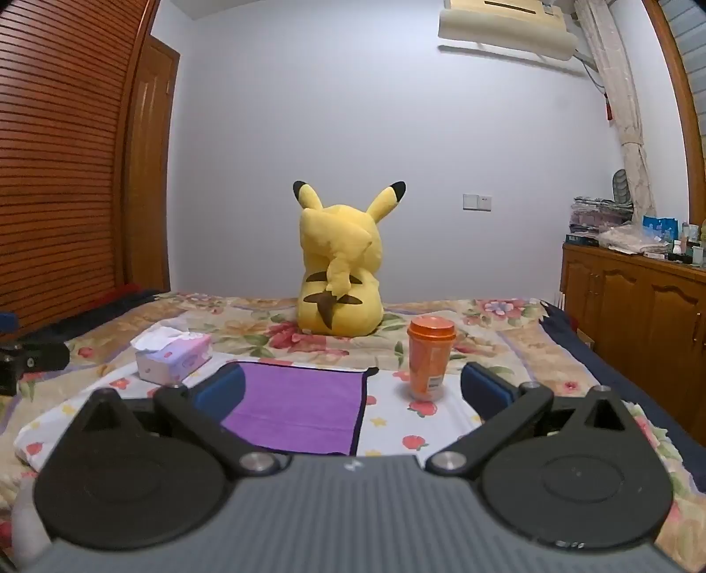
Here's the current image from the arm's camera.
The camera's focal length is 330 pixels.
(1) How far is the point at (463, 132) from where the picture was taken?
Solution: The estimated depth of the point at (463, 132) from the camera is 1.667 m.
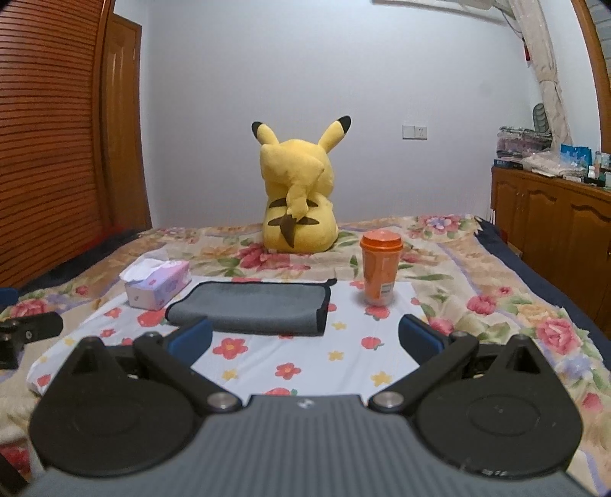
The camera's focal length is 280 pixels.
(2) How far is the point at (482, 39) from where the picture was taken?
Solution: The estimated depth of the point at (482, 39) from the camera is 1.293 m.
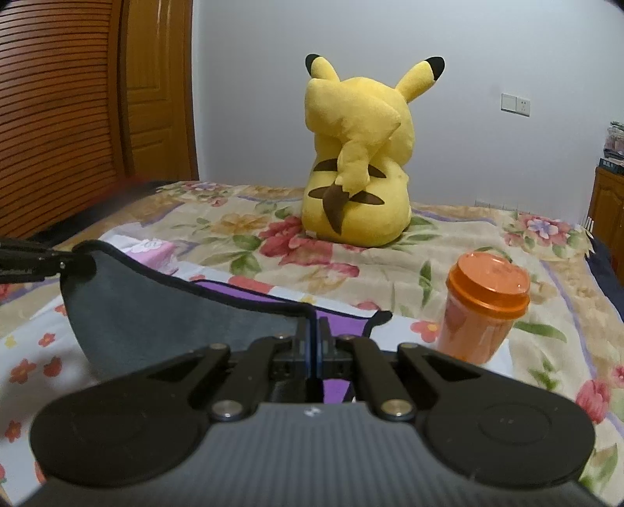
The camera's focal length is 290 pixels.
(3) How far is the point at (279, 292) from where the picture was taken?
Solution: The estimated depth of the point at (279, 292) from the camera is 0.420 m.
